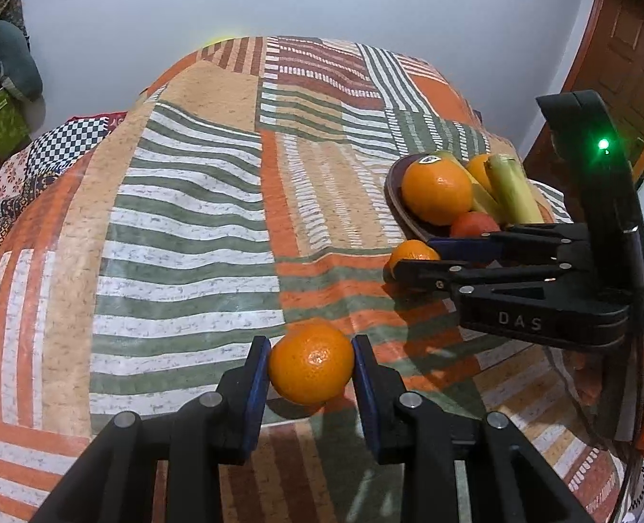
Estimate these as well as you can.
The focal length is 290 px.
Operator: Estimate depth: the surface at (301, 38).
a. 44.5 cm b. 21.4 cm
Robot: a
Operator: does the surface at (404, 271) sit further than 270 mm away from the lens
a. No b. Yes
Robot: a
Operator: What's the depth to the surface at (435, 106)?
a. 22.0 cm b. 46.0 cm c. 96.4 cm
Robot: b
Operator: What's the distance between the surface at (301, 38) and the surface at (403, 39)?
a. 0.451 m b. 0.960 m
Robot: b
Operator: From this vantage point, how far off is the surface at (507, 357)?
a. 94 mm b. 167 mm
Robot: b
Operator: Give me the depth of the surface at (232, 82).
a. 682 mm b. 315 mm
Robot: b
